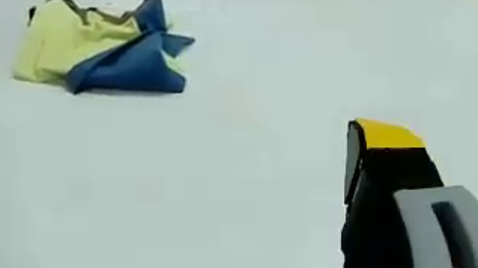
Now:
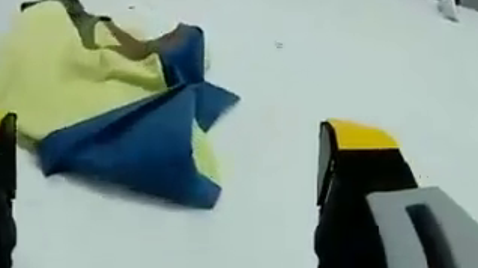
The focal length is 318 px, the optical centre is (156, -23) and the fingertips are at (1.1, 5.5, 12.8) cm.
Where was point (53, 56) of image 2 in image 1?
[64, 30]
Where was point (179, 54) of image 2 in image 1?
[147, 12]
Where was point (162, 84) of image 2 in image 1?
[138, 32]
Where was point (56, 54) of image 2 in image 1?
[66, 29]
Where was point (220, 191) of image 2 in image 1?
[185, 81]
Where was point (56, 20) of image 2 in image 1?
[61, 10]
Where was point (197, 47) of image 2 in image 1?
[158, 6]
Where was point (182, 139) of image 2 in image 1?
[155, 54]
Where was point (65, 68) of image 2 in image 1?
[75, 35]
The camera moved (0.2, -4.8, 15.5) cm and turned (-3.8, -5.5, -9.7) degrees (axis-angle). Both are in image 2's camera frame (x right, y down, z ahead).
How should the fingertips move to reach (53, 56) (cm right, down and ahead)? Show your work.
Same point in image 1: (64, 30)
Lens distortion: small
Without the rotation = (64, 30) rotated by (3.8, 5.5, 9.7) degrees = (91, -6)
Parallax in y = -6 - 56 = -62 px
Pixels from centre = -6 - (-23) = 17 px
Depth = (focal length * move down - pixels from centre * move ahead) / parallax = (318 * (-4.8) - 17 * 15.5) / (-62) = (-1526.4 - 263.5) / (-62) = -1789.9 / (-62) = 28.9 cm
Right of the camera: about -9.9 cm
Down from the camera: about 7.6 cm
Offset = (right, down, depth) - fingertips = (-9.9, 7.6, 28.9) - (1.1, 5.5, 12.8) = (-11.0, 2.1, 16.1) cm
If I closed now, would that point be between the fingertips? no
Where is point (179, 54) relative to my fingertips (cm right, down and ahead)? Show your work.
Same point in image 1: (147, 12)
Lens distortion: small
Without the rotation = (147, 12) rotated by (3.8, 5.5, 9.7) degrees = (173, -9)
Parallax in y = -9 - 54 = -63 px
Pixels from centre = -9 - (-23) = 14 px
Depth = (focal length * move down - pixels from centre * move ahead) / parallax = (318 * (-4.8) - 14 * 15.5) / (-63) = (-1526.4 - 217) / (-63) = -1743.4 / (-63) = 27.7 cm
Right of the camera: about 2.1 cm
Down from the camera: about 6.9 cm
Offset = (right, down, depth) - fingertips = (2.1, 6.9, 27.7) - (1.1, 5.5, 12.8) = (1.0, 1.4, 14.9) cm
If I closed now, would that point be between the fingertips? no
